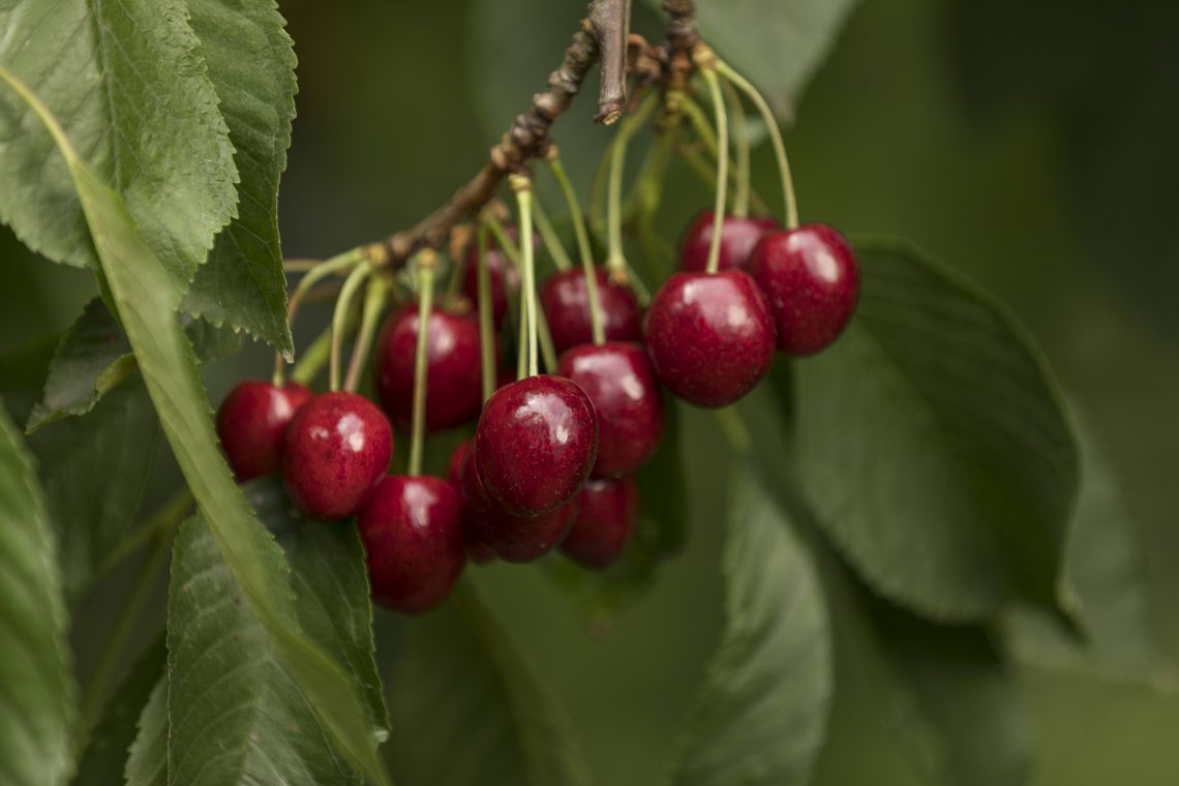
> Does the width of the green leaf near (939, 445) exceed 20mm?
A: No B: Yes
B: Yes
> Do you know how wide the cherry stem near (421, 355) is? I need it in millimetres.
2mm.
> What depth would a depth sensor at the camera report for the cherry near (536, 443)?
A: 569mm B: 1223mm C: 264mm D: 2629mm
C: 264mm
